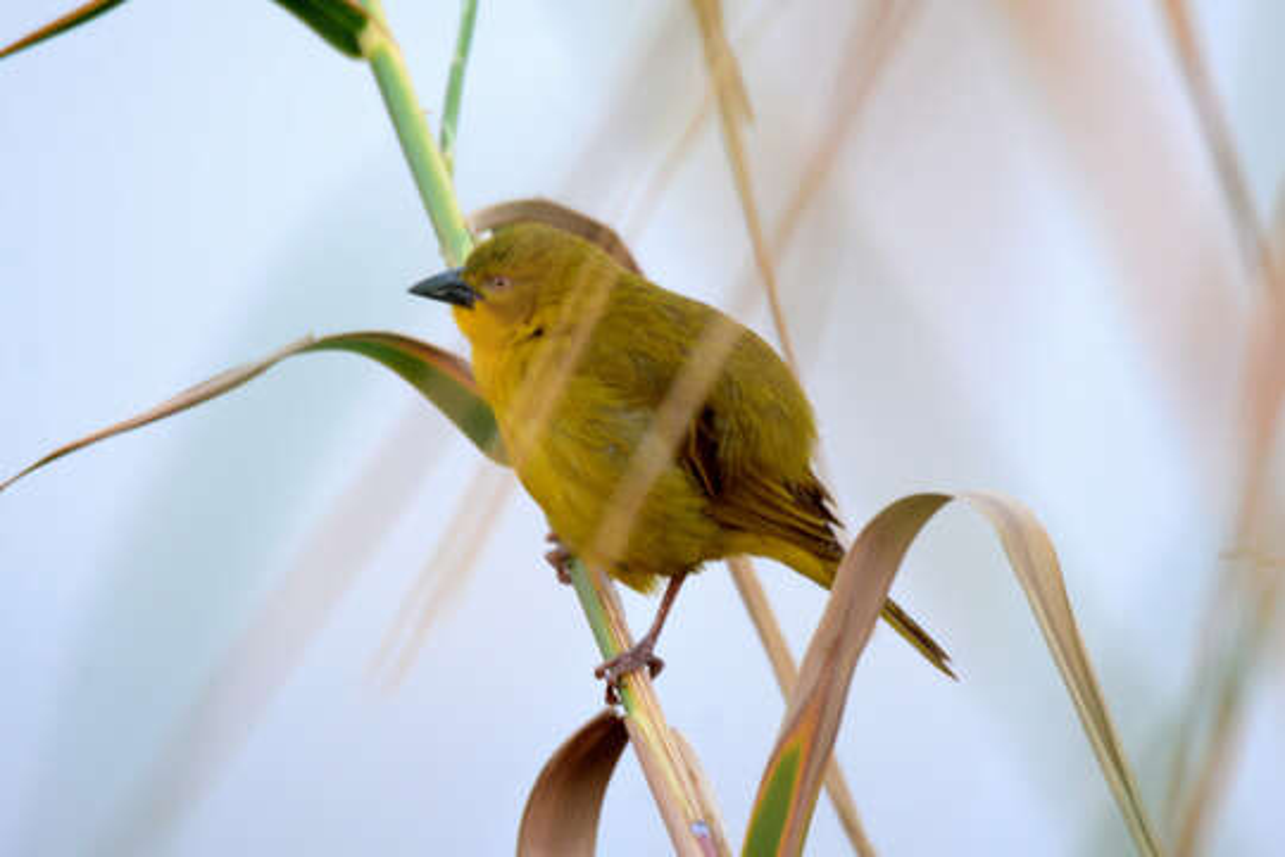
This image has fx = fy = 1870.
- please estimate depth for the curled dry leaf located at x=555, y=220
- 369 millimetres
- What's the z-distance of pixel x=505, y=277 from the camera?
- 398 millimetres
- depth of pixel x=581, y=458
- 377 millimetres
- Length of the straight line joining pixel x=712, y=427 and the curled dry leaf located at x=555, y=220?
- 51 millimetres
